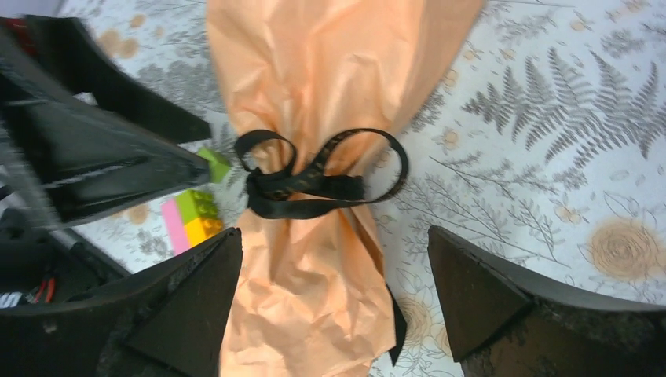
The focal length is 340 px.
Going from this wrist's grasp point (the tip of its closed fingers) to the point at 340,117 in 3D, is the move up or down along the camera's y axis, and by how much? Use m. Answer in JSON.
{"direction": "up", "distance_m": 0.073}

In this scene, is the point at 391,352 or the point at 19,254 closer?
the point at 391,352

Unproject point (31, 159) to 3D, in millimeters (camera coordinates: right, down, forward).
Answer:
(-143, -16, 158)

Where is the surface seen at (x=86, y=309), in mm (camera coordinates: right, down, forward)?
(-45, 21, 61)

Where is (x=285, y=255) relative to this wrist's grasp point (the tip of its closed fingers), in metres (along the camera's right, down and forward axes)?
(-0.039, 0.032, 0.118)

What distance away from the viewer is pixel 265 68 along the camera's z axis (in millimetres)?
269

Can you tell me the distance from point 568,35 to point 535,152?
0.349 feet

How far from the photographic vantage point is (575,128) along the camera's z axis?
27.3cm

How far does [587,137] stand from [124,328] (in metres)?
0.325

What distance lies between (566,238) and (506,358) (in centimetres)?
22.8

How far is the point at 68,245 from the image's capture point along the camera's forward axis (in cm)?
41.2

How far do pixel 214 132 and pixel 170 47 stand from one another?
14.0cm

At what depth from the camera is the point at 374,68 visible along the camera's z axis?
23.2 centimetres

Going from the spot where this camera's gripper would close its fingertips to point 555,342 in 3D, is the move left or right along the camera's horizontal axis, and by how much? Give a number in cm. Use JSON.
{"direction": "right", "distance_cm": 4.2}

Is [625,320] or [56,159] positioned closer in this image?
[625,320]

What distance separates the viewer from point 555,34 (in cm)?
28.9

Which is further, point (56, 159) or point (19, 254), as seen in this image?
point (19, 254)

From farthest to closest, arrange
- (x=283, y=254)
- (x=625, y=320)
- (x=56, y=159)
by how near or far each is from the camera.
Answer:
(x=283, y=254)
(x=56, y=159)
(x=625, y=320)

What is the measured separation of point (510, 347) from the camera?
0.261 ft

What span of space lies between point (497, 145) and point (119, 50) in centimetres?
47.4

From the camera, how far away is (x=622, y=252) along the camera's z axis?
0.251 metres

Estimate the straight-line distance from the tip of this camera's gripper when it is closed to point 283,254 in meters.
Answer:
0.127

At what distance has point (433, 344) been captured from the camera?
0.912 ft

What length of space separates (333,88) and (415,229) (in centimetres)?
14.0

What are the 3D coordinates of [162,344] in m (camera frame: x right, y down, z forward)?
(-0.043, 0.037, 0.082)

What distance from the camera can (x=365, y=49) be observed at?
9.11 inches

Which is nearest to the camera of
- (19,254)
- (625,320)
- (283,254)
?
(625,320)
